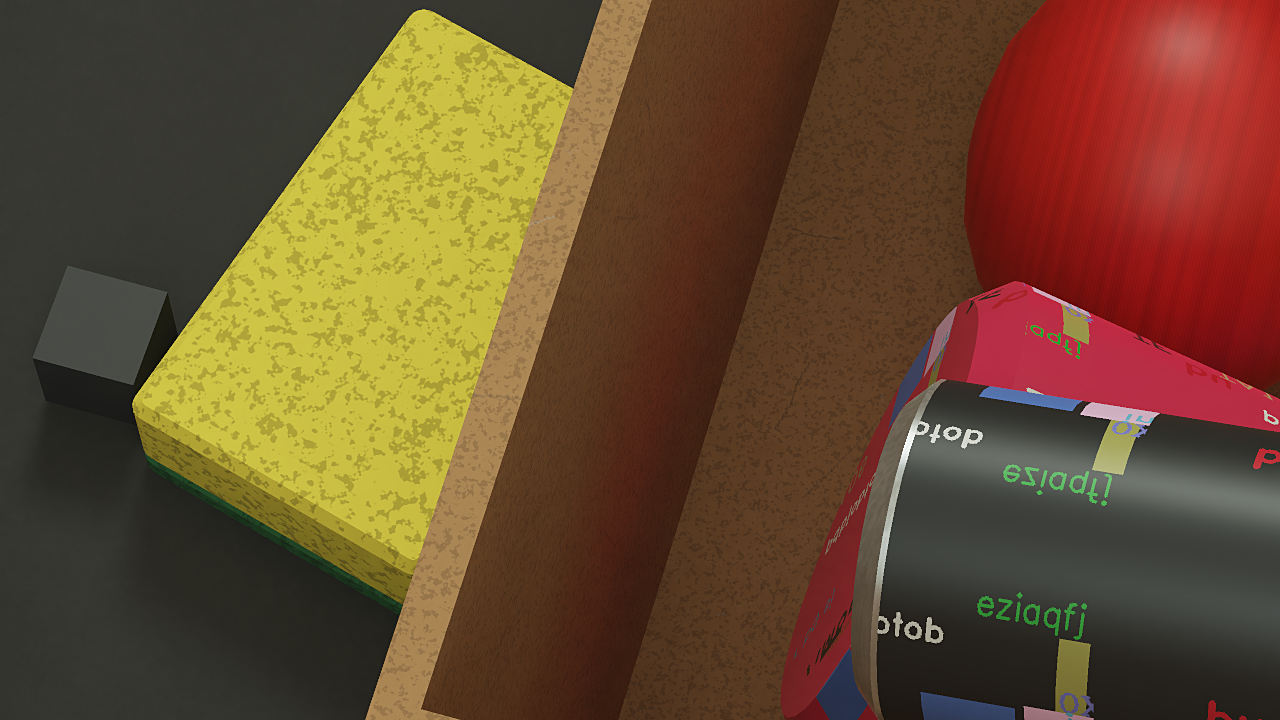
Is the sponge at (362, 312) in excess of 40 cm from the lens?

Yes

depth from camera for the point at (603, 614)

Looking through the camera, the point at (603, 614) is about 82.9 cm away.

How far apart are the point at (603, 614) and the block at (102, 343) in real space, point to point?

The segment joining the point at (603, 614) and the block at (102, 343) has a length of 12.7 cm.

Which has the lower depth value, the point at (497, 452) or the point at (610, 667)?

Of the two, the point at (497, 452) and the point at (610, 667), the one nearest the camera is the point at (497, 452).

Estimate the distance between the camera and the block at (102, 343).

The camera is separated from the block at (102, 343) by 90.3 cm.

